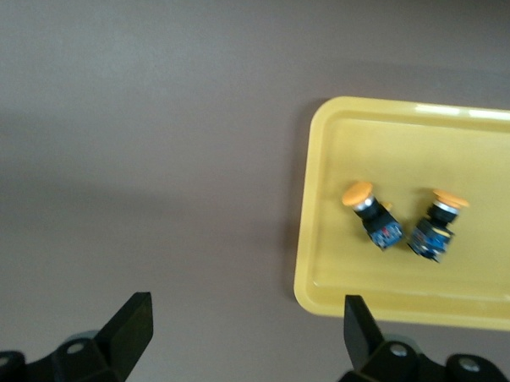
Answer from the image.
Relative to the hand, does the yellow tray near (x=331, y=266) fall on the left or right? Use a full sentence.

For alignment with the yellow tray near (x=331, y=266), the direction of travel is right.

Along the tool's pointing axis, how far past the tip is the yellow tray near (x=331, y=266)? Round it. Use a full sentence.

Along the gripper's pointing direction, the yellow tray near (x=331, y=266) lies ahead of the fingertips by 10 in.

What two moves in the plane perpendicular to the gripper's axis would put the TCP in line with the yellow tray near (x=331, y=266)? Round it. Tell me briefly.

Move 3 in to the right and 3 in down.

